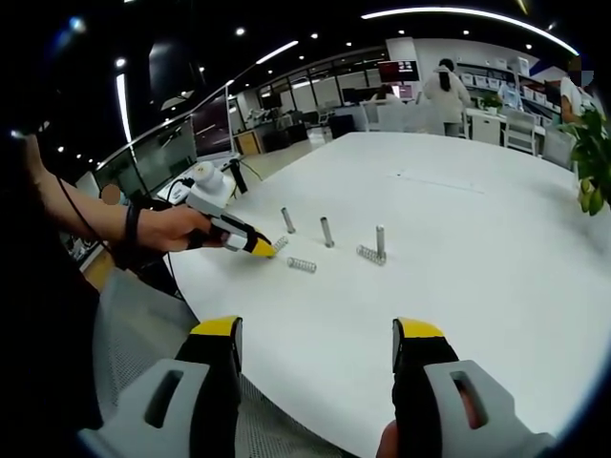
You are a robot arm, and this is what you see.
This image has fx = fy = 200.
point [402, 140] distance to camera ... 0.82 metres
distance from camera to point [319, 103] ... 4.92 metres
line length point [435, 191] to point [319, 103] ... 5.77 metres
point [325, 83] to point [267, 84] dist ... 1.75 metres
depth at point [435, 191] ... 0.42 metres
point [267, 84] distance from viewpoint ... 4.80 metres
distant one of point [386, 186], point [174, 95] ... Point [174, 95]
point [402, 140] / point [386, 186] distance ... 0.50 metres
